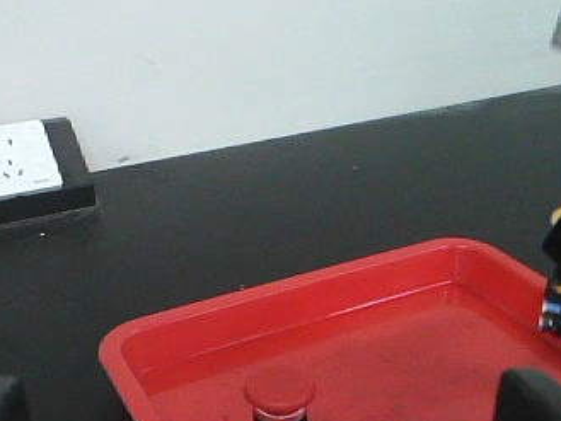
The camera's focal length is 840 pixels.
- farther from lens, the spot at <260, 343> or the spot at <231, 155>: the spot at <231, 155>
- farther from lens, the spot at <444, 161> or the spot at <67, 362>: the spot at <444, 161>
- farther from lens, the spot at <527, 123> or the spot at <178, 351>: the spot at <527, 123>
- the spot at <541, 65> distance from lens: 117.7 centimetres
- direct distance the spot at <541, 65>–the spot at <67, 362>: 83.0 centimetres
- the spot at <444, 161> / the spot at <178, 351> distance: 46.4 centimetres
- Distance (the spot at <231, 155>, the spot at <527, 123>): 37.5 centimetres
